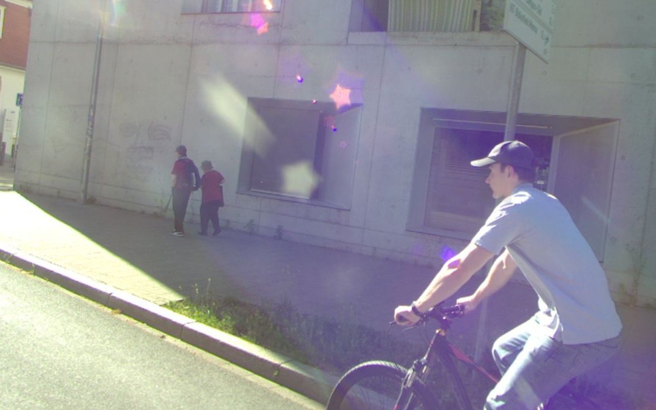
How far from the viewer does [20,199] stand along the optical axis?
14787 mm

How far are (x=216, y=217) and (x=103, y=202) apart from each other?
4463 mm

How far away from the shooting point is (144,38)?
557 inches

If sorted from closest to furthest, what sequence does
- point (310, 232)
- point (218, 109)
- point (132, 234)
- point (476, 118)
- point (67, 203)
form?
1. point (476, 118)
2. point (132, 234)
3. point (310, 232)
4. point (218, 109)
5. point (67, 203)

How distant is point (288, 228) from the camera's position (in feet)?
39.1

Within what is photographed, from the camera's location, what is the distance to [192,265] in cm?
846

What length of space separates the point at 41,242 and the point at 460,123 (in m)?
6.98

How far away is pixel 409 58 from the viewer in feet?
34.7

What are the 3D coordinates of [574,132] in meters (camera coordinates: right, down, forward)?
(3.98, -1.13, 9.40)

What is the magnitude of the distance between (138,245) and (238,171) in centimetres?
338

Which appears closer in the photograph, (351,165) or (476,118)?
(476,118)

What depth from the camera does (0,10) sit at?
30059 mm

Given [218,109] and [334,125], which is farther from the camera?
[218,109]

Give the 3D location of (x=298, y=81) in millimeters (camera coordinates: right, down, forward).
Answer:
(-568, -2361, 11851)

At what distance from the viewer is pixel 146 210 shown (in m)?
14.0

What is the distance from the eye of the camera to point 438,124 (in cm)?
1072

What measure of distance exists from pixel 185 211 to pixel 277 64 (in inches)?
133

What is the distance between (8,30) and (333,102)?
25818 mm

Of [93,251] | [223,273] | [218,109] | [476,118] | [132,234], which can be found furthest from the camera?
[218,109]

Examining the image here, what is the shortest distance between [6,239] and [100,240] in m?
1.29

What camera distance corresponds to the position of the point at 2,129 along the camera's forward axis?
101 ft

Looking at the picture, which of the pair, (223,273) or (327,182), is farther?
(327,182)

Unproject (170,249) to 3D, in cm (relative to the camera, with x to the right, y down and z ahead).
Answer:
(-244, 67, 963)
